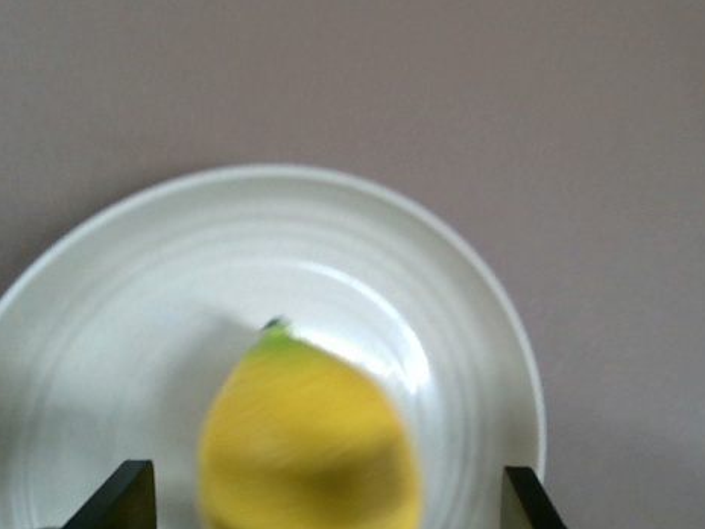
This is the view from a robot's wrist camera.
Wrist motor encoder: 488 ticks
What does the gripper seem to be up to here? It seems to be picking up a lemon from a plate or setting it down there.
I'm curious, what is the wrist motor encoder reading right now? 488 ticks
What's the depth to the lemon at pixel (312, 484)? 17.6 centimeters
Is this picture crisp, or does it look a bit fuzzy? A bit fuzzy and blurred
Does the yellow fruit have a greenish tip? Yes, the tip of the fruit is green.
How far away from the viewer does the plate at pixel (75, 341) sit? 18.8 centimeters
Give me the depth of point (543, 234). 25.0 centimeters
